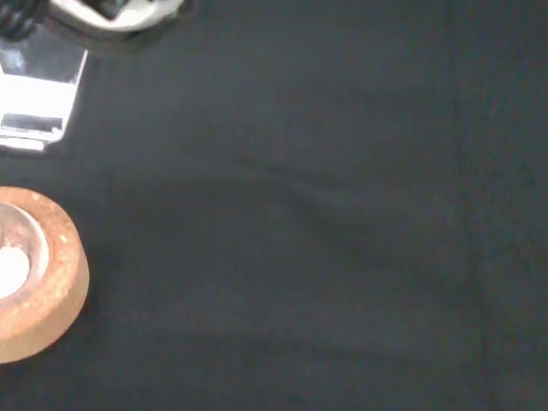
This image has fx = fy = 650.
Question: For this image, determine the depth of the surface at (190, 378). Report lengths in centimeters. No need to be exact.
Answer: 31 centimeters

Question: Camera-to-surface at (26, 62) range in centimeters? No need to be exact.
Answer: 40 centimeters

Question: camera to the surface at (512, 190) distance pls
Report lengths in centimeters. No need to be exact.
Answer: 38 centimeters

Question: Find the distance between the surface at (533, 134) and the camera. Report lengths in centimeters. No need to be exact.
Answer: 41 centimeters

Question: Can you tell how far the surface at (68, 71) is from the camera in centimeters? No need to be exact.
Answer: 40 centimeters

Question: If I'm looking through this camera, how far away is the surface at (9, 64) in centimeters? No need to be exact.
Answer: 39 centimeters

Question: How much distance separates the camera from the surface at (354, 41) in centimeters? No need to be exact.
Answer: 43 centimeters

